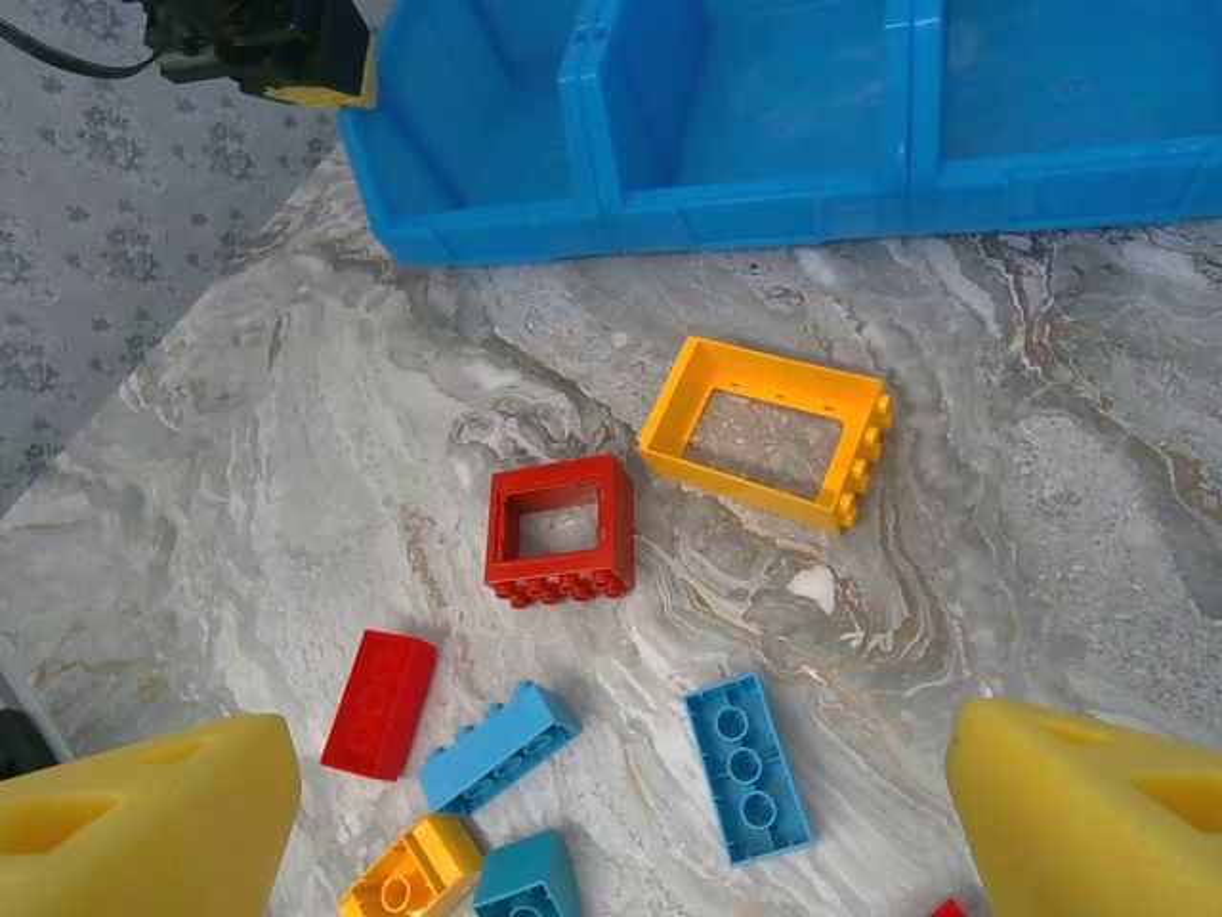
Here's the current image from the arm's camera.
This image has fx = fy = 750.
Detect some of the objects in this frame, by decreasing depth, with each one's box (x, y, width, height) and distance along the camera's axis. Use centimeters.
blue plastic bin: [340, 0, 882, 266]; 53.1 cm
red toy brick: [321, 630, 116, 151]; 34.3 cm
yellow toy brick: [640, 338, 254, 193]; 33.5 cm
red toy brick: [485, 455, 149, 153]; 33.0 cm
blue toy brick: [420, 682, 162, 134]; 30.6 cm
yellow toy brick: [340, 814, 143, 103]; 30.1 cm
blue toy brick: [474, 829, 108, 88]; 28.2 cm
blue toy brick: [685, 674, 128, 191]; 28.0 cm

